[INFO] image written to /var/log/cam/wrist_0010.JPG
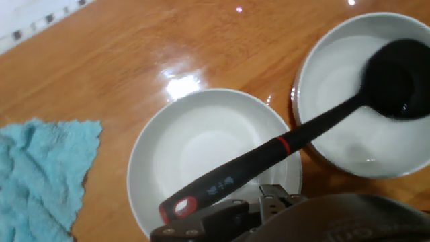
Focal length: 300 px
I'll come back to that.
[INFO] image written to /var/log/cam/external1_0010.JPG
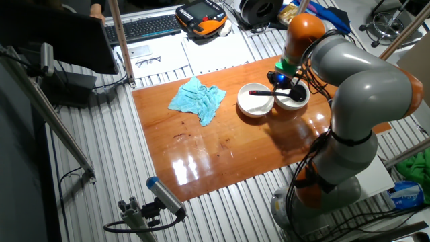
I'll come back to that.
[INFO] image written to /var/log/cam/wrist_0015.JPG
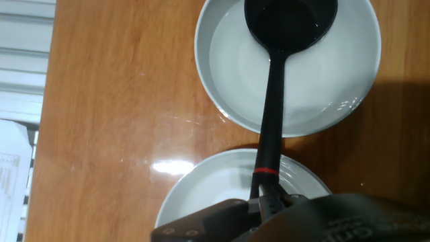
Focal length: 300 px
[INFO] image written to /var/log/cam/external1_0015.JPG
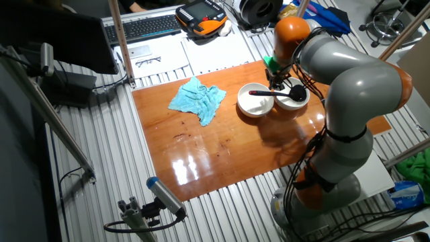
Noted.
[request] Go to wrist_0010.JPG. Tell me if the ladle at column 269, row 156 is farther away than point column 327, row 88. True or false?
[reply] False.
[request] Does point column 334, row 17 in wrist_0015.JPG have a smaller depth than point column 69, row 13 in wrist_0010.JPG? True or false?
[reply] True.
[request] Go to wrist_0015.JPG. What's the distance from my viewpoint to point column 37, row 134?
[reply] 37.7 cm.
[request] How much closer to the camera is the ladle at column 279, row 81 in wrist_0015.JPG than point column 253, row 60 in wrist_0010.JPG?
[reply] 9.5 cm.
